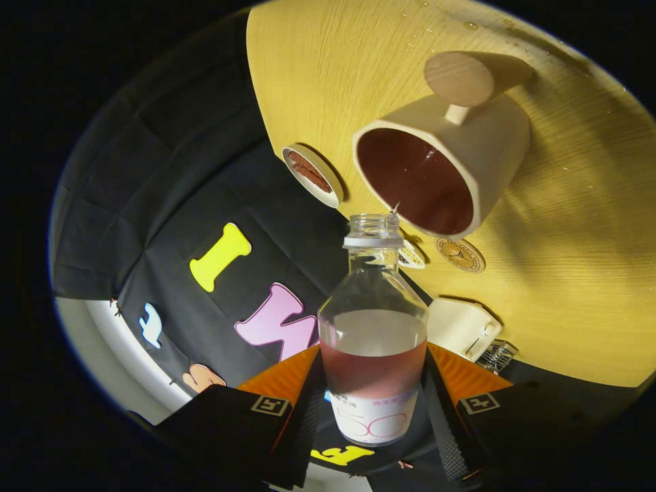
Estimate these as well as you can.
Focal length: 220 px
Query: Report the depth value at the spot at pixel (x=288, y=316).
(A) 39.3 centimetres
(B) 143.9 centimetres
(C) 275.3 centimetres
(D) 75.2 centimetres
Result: D
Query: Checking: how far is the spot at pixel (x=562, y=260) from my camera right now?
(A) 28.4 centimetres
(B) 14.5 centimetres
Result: B
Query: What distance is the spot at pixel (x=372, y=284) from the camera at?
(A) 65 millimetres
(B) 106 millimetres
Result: B
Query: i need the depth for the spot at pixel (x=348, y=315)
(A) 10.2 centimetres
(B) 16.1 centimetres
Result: A
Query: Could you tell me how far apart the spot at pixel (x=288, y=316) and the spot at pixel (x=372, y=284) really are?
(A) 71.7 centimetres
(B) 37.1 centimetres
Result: A
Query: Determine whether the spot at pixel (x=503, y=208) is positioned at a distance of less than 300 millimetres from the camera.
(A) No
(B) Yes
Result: B
